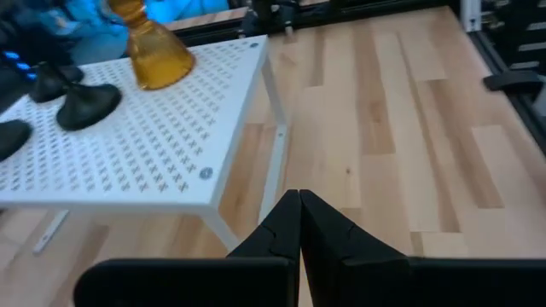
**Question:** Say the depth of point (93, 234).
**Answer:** around 360mm

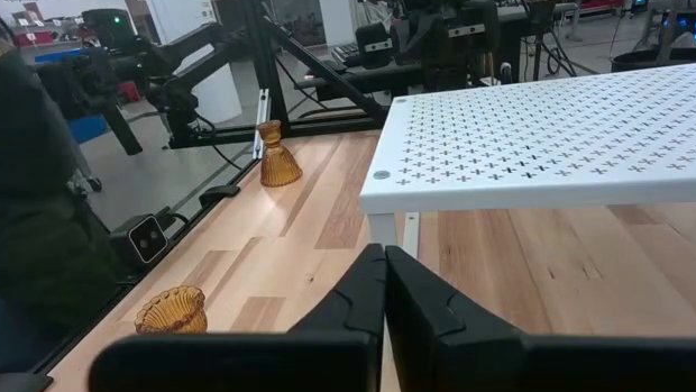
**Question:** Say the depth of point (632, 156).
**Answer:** around 187mm

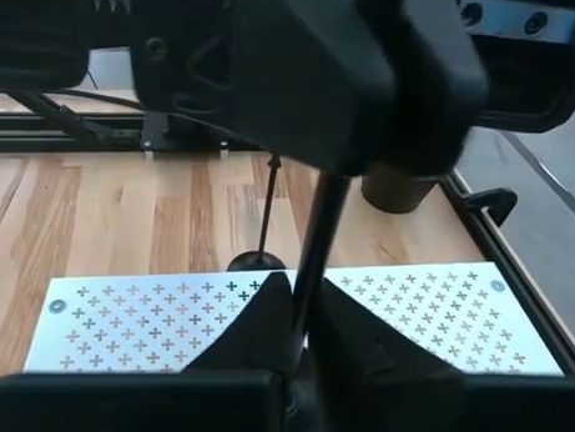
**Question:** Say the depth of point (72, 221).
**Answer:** around 472mm

